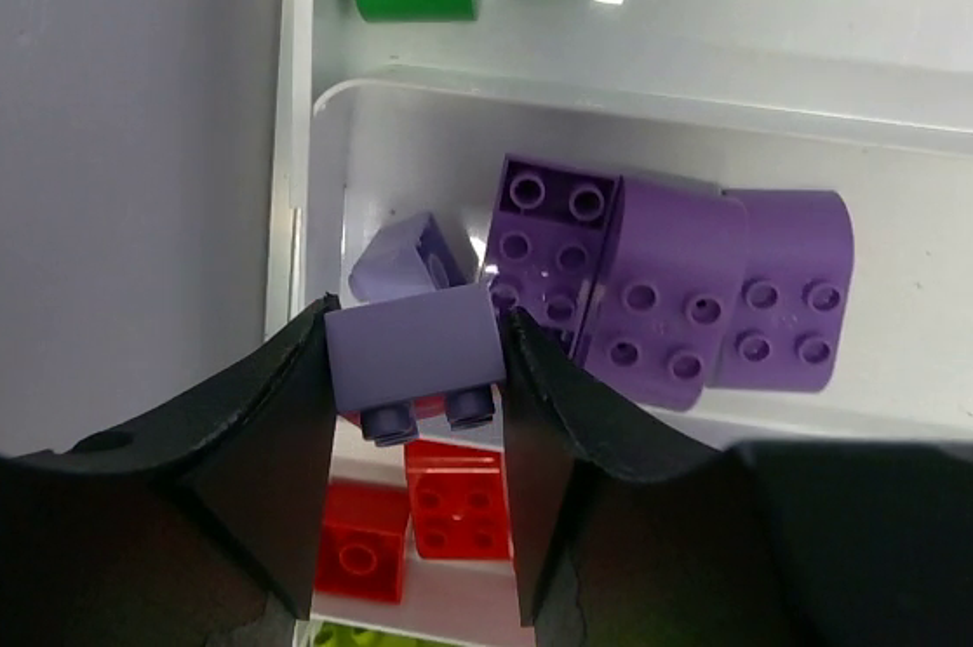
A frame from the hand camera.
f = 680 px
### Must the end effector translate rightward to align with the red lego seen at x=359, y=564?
no

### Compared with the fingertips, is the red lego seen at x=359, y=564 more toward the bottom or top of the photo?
bottom

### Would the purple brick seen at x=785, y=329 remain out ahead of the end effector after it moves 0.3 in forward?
yes

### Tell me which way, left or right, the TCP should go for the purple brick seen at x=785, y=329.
right

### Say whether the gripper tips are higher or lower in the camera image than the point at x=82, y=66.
lower

